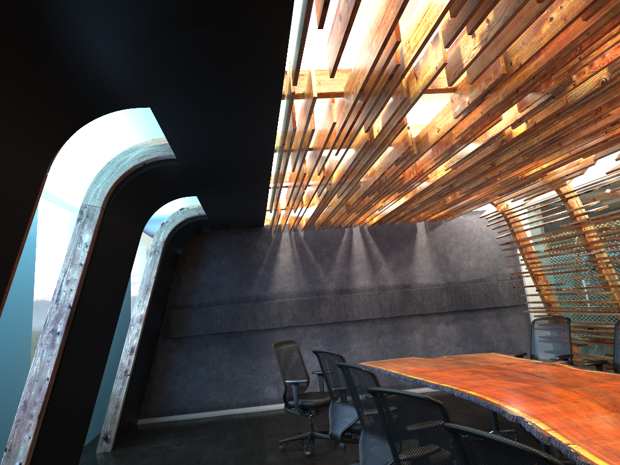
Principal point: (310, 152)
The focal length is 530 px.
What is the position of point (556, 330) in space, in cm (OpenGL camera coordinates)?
(313, -226, -675)

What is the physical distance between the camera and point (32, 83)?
2735 millimetres

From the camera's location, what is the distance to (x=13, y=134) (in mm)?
2852

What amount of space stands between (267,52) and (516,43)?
1.46 meters

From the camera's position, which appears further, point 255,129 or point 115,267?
point 115,267

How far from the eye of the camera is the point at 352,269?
966 cm

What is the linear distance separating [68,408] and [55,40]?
3.75 m

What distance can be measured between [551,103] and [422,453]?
8.06 feet

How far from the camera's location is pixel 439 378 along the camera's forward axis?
5501mm

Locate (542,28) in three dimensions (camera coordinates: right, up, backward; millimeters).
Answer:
(1243, 665, -2844)

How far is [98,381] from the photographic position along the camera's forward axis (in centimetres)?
567

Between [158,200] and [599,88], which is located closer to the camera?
[599,88]

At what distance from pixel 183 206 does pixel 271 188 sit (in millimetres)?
3813

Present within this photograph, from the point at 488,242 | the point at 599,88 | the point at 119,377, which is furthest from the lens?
the point at 488,242

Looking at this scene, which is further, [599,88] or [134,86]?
[599,88]

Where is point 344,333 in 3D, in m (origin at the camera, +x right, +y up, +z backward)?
(0.60, -3.18, -9.34)

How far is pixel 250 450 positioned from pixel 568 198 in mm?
4984

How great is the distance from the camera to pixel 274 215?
25.0ft

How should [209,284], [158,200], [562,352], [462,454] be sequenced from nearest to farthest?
[462,454]
[158,200]
[562,352]
[209,284]

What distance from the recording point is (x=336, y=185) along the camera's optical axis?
5.91 metres

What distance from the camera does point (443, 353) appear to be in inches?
371

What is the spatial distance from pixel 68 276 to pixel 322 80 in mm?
2739

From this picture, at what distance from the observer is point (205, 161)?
4948 millimetres
